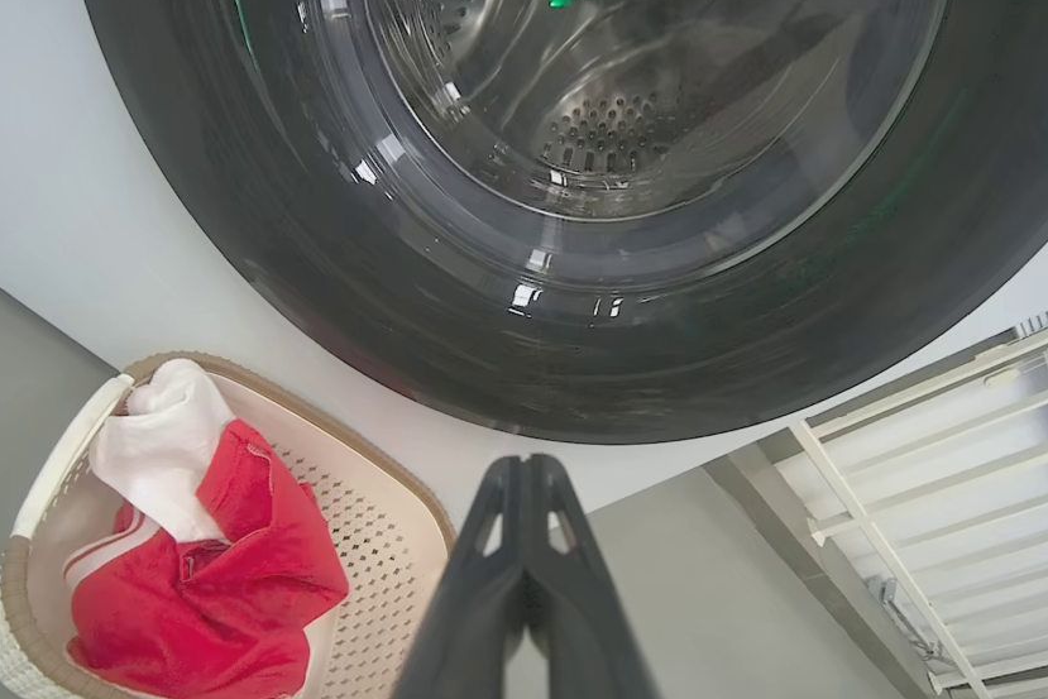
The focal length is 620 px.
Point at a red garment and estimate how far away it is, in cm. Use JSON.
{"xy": [195, 612], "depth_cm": 38.1}
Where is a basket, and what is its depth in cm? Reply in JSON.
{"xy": [386, 517], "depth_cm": 54.8}
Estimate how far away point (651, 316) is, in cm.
38.6
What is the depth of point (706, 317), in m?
0.378
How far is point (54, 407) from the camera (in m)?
0.472
